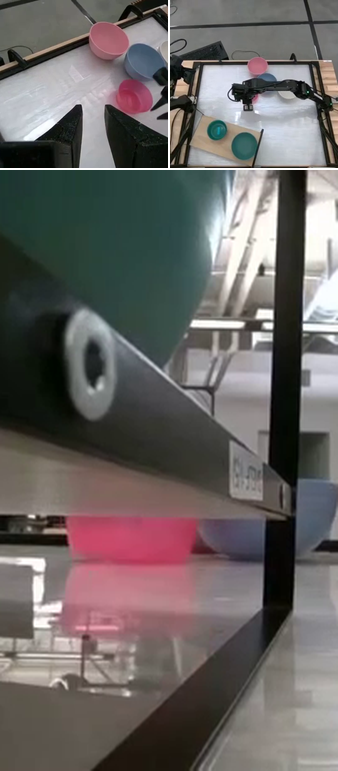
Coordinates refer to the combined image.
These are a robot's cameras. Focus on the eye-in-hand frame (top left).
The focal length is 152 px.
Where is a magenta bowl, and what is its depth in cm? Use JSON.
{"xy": [135, 95], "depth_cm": 54.1}
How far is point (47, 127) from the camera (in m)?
0.42
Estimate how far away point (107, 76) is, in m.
0.56
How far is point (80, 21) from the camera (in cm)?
203.4
